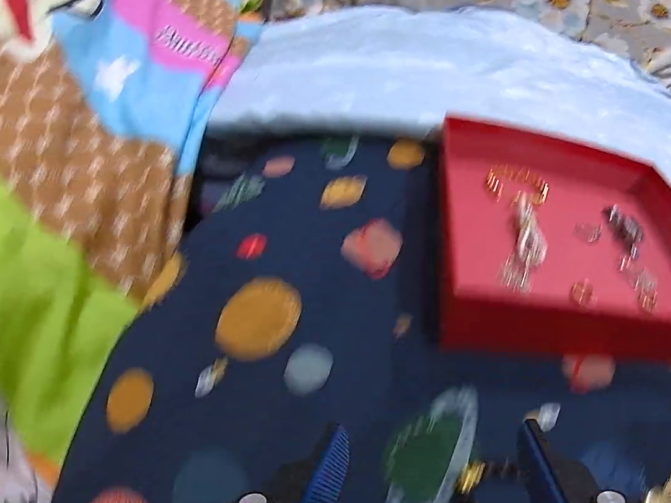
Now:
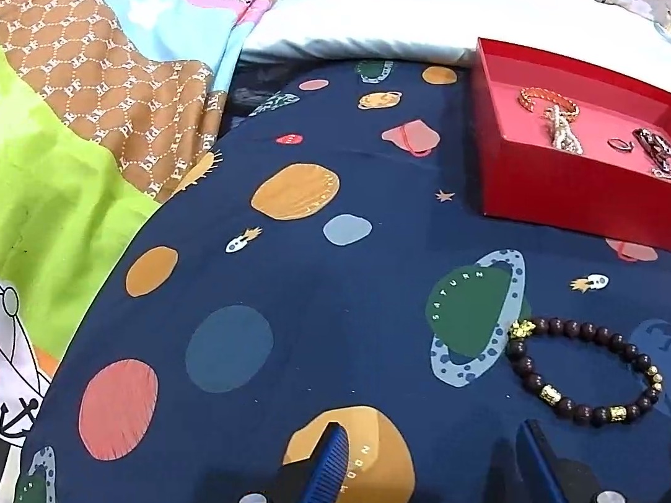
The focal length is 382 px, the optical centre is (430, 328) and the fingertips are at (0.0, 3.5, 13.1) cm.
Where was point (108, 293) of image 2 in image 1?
[93, 418]
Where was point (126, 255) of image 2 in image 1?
[105, 373]
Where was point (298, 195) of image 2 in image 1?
[261, 325]
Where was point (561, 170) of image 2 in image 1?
[517, 314]
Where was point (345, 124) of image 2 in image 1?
[307, 225]
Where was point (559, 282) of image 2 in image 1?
[511, 417]
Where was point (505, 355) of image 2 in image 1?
[454, 501]
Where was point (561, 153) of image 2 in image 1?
[516, 296]
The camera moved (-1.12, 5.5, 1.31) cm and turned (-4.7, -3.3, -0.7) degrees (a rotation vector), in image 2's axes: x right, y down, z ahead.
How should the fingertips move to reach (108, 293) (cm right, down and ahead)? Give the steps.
In image 1: (93, 418)
Lens distortion: too large to triangulate
Depth ≈ 15.1 cm
Right of the camera ≈ -17.4 cm
Down from the camera ≈ -1.9 cm
Offset = (right, down, depth) - fingertips = (-17.4, -1.9, 15.1) - (0.0, 3.5, 13.1) = (-17.4, -5.4, 2.0) cm
Between the fingers? no
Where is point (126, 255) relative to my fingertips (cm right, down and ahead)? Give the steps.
In image 1: (105, 373)
Lens distortion: too large to triangulate
Depth ≈ 16.6 cm
Right of the camera ≈ -17.5 cm
Down from the camera ≈ -4.2 cm
Offset = (right, down, depth) - fingertips = (-17.5, -4.2, 16.6) - (0.0, 3.5, 13.1) = (-17.5, -7.7, 3.5) cm
Between the fingers? no
